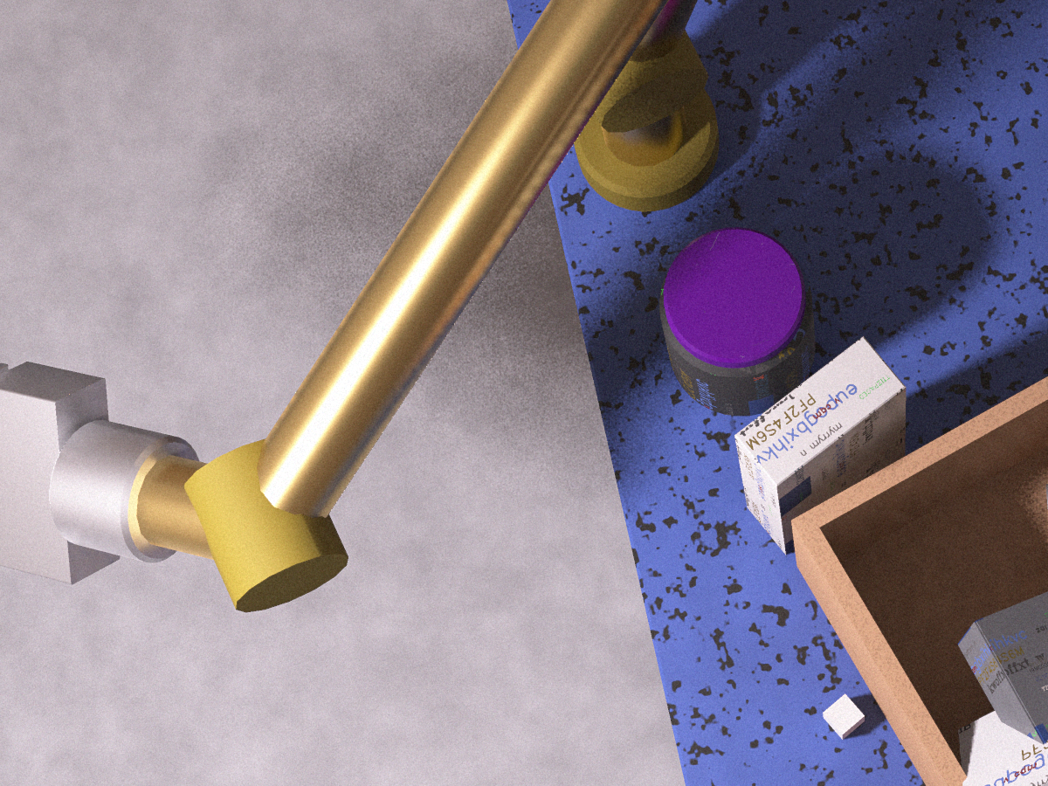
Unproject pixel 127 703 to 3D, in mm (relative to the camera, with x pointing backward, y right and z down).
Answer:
(-2849, -324, 254)

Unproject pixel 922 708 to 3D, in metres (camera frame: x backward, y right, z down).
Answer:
(-1.912, 0.219, 0.173)

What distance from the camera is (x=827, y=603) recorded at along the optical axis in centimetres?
200.3

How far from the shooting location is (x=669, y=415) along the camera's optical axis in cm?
209.5

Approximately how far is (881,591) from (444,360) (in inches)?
35.55

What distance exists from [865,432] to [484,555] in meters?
0.95

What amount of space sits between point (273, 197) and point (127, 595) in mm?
360

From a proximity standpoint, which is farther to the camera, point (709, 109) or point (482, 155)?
point (709, 109)

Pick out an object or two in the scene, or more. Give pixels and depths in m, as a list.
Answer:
- block [844,716]: 2.019 m
- box [822,439]: 1.902 m

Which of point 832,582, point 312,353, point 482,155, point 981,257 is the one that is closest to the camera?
point 482,155

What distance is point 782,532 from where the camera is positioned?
2.01 m

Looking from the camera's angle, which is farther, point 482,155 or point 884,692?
point 884,692

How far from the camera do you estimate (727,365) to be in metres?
1.99

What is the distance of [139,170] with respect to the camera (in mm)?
2970

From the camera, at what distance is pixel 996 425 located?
1950 millimetres

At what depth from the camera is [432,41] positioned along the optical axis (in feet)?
9.76

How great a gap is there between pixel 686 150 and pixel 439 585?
824 mm

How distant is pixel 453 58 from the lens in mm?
2967
